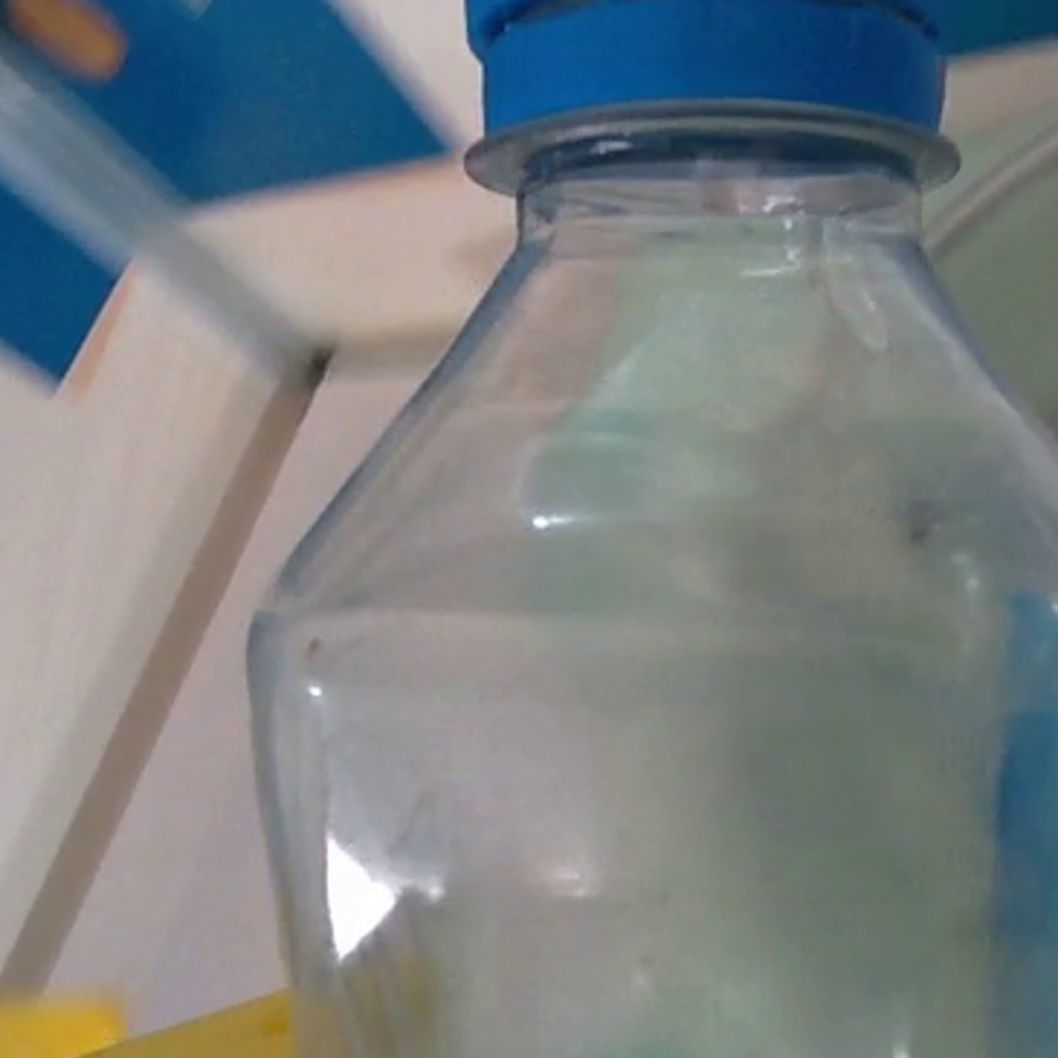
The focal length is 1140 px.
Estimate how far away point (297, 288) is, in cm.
80.7
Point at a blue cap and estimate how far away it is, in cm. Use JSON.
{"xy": [595, 10], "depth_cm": 6.8}
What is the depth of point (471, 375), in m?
0.08
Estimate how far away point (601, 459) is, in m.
0.07
